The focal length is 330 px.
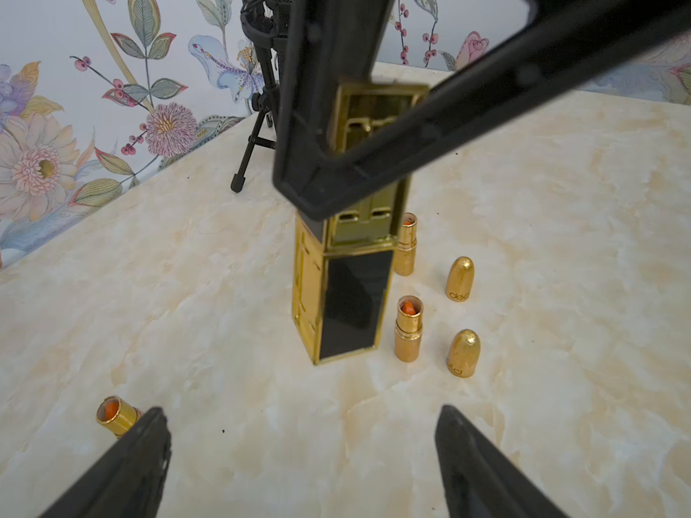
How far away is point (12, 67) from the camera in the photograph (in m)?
0.327

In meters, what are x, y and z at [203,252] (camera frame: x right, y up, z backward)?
(-0.163, 0.007, -0.361)

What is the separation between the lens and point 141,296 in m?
0.327

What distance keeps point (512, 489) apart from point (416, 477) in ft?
0.566

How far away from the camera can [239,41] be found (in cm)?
53.4

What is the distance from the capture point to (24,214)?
0.393 meters

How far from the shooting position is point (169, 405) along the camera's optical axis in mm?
255

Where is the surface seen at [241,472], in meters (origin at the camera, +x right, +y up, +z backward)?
(-0.071, -0.135, -0.225)

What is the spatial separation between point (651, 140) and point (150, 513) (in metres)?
0.551

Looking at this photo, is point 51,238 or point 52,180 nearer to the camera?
point 52,180

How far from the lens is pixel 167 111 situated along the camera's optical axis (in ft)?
1.598

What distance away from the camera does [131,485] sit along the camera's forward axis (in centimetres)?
7.3

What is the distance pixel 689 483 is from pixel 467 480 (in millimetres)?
217

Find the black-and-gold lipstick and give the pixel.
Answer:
(352, 303)

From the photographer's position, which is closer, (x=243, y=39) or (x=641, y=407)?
(x=641, y=407)

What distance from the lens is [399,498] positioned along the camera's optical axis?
0.215m

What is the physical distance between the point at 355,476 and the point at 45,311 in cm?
35.0

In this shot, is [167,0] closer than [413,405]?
No
